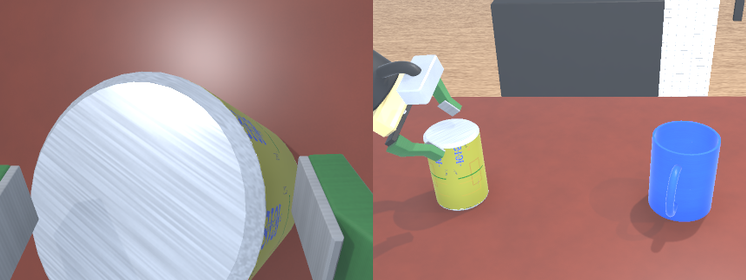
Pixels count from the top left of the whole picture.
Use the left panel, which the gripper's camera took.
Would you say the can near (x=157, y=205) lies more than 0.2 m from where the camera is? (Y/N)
N

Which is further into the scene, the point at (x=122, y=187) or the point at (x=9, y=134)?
The point at (x=9, y=134)

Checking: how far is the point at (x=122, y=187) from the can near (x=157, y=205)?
About 0.012 m

